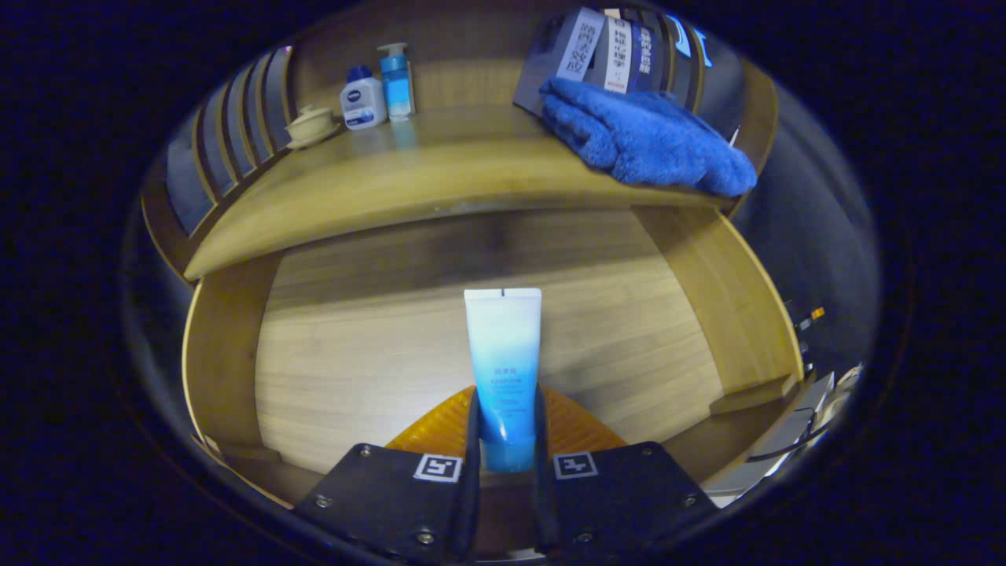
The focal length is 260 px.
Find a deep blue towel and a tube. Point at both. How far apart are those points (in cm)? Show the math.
Deep blue towel: pixel (644, 137), depth ≈ 11.2 cm
Tube: pixel (503, 369), depth ≈ 11.9 cm
Offset across the image ≈ 17.3 cm
Depth offset = 11.9 − 11.2 = 0.7 cm
Straight-line distance = √(offset across the image² + depth offset²) = √(17.3² + 0.7²) = 17.3 cm
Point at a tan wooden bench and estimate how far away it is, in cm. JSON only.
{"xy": [376, 188], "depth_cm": 13.4}
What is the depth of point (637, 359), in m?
0.211
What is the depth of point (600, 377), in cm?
20.2
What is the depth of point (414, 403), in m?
0.183
